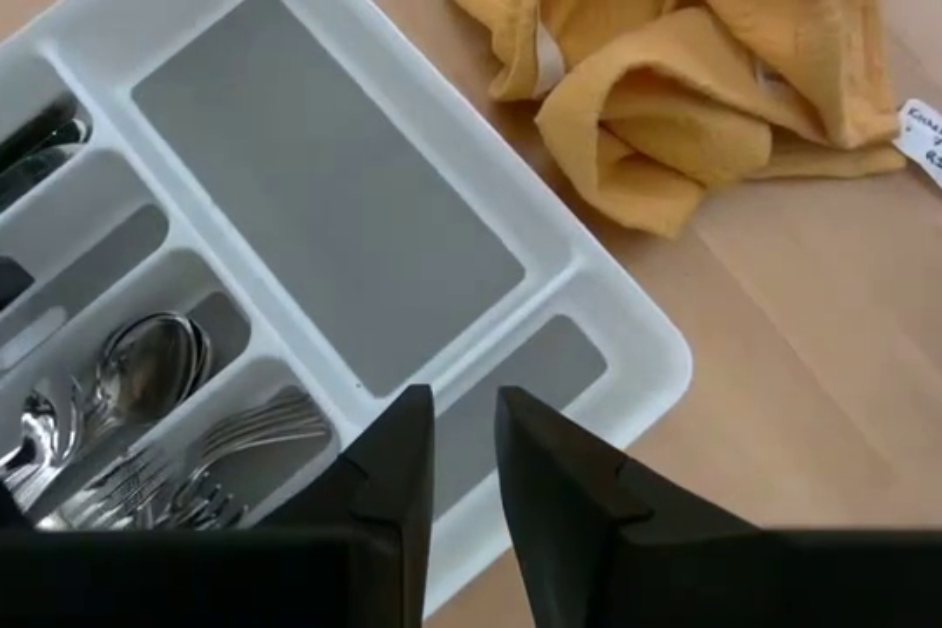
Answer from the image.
shift to point the fingers at the white label at (x=935, y=142) (millimeters) = right: 241; up: 38
gripper translation to the yellow cloth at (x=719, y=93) (millimeters) = right: 110; up: 59; forward: 144
depth to the white label at (x=935, y=142) (millimeters) = 272
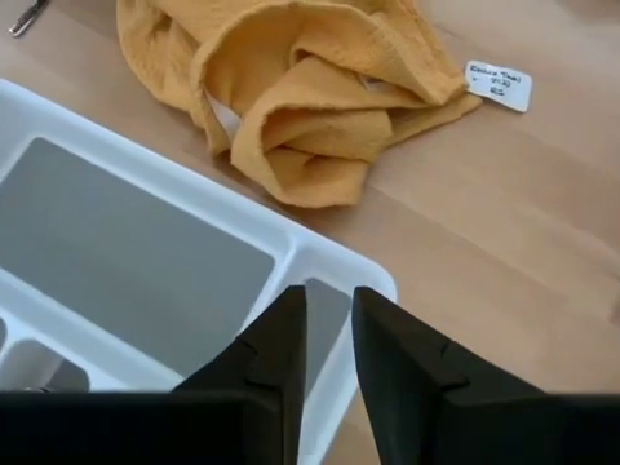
shift to point the fingers at the white label at (x=500, y=84) (millimeters) = right: 143; up: 50
gripper translation to the yellow cloth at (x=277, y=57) (millimeters) = left: 20; up: 66; forward: 194
depth to the white label at (x=500, y=84) (millimeters) = 309
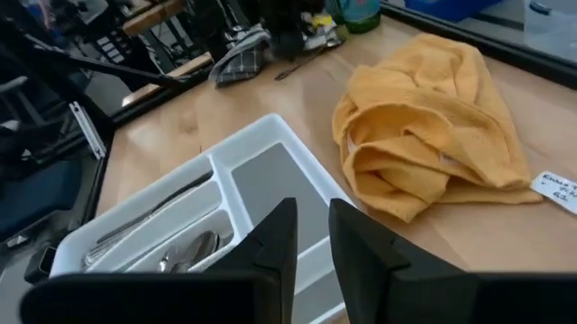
depth to the white label at (x=557, y=188) (millimeters) = 282
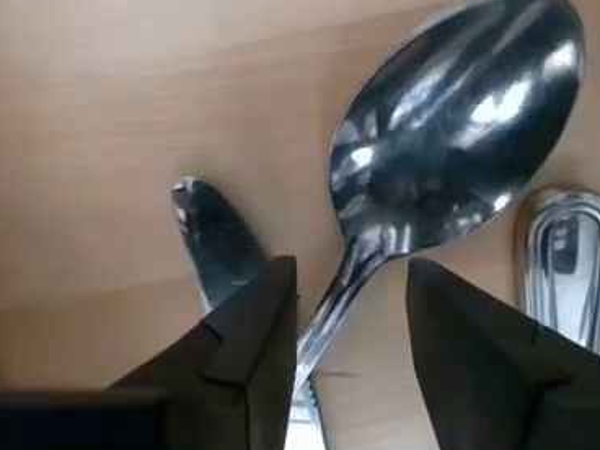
depth to the silverware at (x=568, y=255) (millimeters) = 115
